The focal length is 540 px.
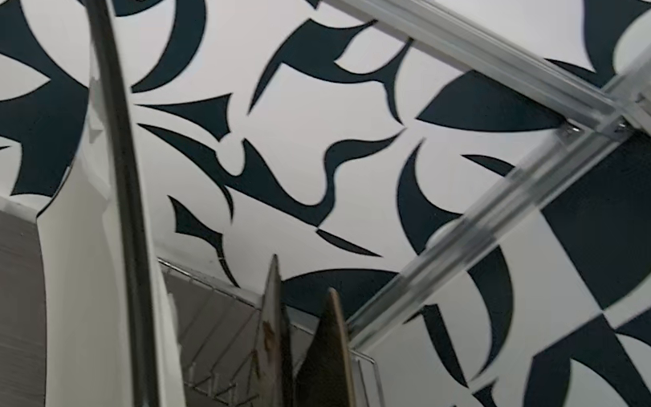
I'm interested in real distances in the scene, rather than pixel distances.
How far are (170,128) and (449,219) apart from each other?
373 millimetres

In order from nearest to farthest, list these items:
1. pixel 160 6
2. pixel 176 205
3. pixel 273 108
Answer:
1. pixel 160 6
2. pixel 273 108
3. pixel 176 205

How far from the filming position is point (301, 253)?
0.77 m

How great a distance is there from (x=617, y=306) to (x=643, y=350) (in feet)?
0.14

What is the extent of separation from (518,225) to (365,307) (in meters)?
0.24

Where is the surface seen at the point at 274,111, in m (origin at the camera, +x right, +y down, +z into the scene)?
(-0.061, -0.098, 0.618)

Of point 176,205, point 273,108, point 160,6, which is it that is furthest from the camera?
point 176,205

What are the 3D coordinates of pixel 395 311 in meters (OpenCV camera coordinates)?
(0.082, 0.136, 0.827)

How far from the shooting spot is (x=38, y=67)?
1.707ft

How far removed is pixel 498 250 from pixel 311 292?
24.5cm

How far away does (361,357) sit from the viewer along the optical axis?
87.0 cm

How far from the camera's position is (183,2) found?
511mm

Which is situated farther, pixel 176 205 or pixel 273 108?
pixel 176 205

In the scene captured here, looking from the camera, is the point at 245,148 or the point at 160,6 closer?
the point at 160,6

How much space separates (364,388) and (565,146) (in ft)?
1.32

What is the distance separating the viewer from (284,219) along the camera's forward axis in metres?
0.73

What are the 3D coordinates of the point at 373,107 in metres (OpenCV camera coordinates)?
(0.046, -0.101, 0.637)

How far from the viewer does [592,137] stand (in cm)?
66.5

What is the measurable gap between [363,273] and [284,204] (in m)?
0.17

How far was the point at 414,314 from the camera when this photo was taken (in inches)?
32.33

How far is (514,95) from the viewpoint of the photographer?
25.77 inches

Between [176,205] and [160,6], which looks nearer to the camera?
[160,6]

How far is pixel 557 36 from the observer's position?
2.016 feet
